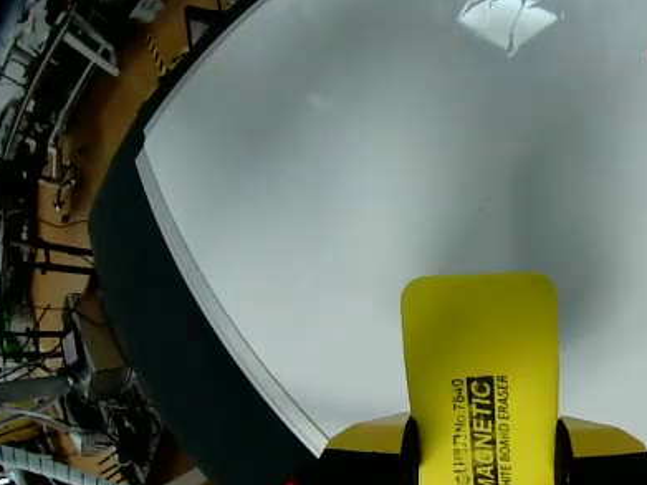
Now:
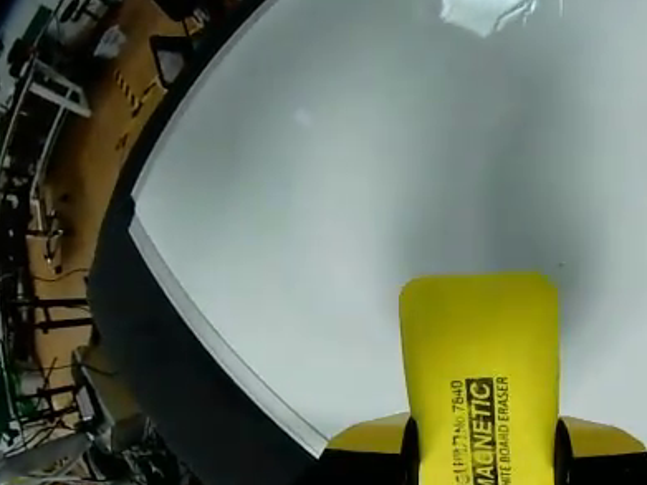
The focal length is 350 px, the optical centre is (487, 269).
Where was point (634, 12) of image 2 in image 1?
[599, 6]
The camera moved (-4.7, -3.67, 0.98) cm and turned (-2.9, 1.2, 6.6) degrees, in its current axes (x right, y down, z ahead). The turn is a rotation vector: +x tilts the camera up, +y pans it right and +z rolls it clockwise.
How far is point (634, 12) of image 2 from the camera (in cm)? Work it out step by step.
Match in image 1: (599, 6)
Lens distortion: too large to triangulate
Depth by eye ≈ 18.2 cm
